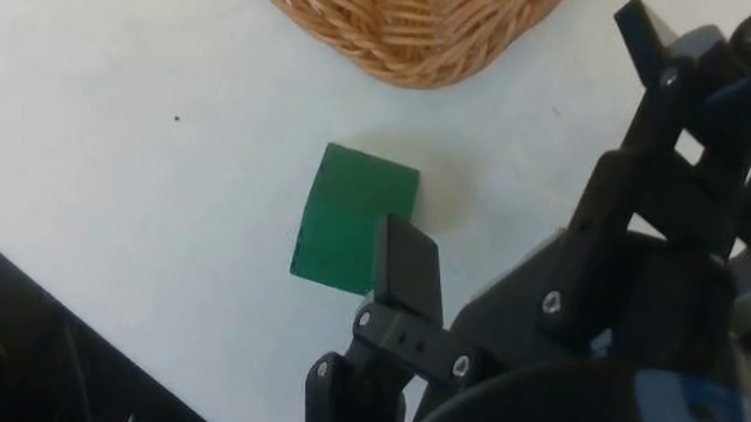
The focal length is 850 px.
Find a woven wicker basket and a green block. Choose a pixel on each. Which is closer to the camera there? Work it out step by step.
Woven wicker basket: pixel (425, 9), depth ≈ 34.0 cm
Green block: pixel (359, 186), depth ≈ 41.0 cm
Compare the depths: 34.0 < 41.0
Closer: woven wicker basket
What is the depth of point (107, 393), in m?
1.225
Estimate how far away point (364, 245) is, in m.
0.403
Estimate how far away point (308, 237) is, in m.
0.404
